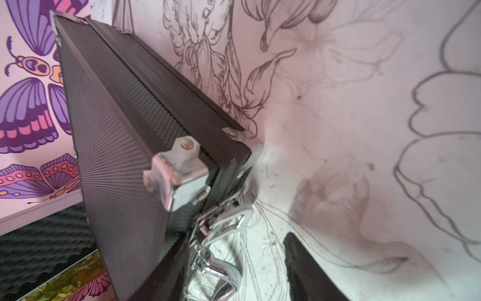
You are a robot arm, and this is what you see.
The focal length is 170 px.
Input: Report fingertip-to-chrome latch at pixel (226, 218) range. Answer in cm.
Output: about 1.5 cm
